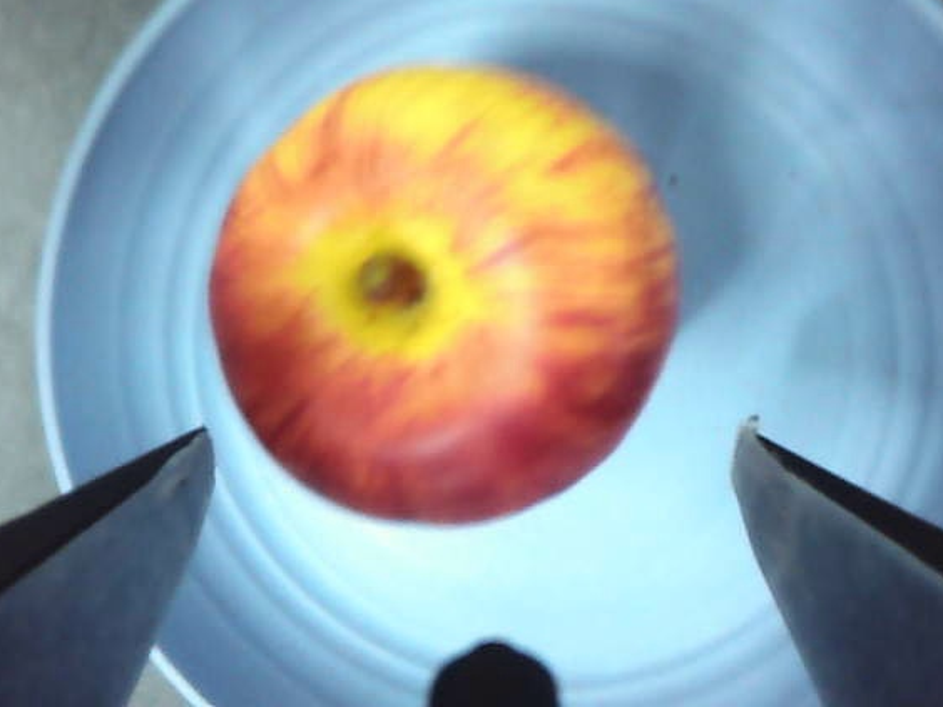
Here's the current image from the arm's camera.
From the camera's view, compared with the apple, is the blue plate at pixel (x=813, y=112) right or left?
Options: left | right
right
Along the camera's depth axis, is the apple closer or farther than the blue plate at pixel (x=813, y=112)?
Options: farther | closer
closer
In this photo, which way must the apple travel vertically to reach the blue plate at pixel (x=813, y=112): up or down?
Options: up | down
up
